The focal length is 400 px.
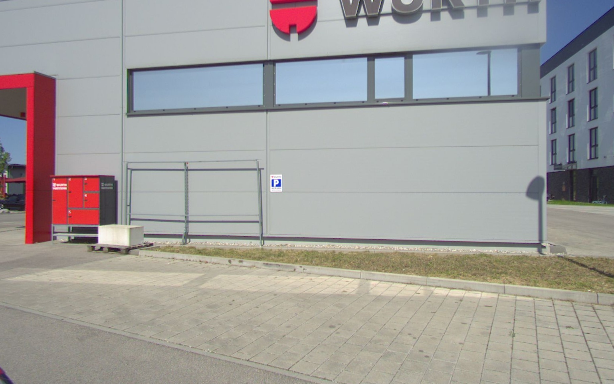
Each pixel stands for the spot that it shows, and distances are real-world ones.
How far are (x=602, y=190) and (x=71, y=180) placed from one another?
118 ft

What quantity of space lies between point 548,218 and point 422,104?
11.8 feet

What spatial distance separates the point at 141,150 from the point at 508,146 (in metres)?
8.87

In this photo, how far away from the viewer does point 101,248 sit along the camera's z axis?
30.4 feet

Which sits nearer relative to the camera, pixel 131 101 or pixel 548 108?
pixel 548 108

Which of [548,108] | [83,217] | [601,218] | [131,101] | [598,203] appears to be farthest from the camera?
[598,203]

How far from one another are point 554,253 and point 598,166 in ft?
98.1

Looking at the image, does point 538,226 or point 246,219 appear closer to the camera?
point 538,226

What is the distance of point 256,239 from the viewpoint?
32.3 ft

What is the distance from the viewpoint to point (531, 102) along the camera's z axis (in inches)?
332

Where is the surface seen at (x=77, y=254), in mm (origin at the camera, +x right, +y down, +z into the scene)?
(-4914, 1291, 8647)

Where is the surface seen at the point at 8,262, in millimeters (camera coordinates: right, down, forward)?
(-5866, 1339, 7962)

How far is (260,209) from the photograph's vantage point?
31.7ft

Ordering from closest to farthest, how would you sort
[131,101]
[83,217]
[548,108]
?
[548,108]
[83,217]
[131,101]

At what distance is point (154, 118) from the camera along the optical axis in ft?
33.7

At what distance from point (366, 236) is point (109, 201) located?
6.60m

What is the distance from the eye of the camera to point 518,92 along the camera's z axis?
8585mm

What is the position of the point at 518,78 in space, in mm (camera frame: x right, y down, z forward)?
(4650, -2430, 8625)

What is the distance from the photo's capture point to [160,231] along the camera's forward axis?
10308 millimetres

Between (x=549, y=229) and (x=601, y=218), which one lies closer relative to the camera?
(x=549, y=229)

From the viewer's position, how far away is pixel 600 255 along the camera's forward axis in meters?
8.07

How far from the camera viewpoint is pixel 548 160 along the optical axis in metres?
8.48

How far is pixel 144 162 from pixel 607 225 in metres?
16.1
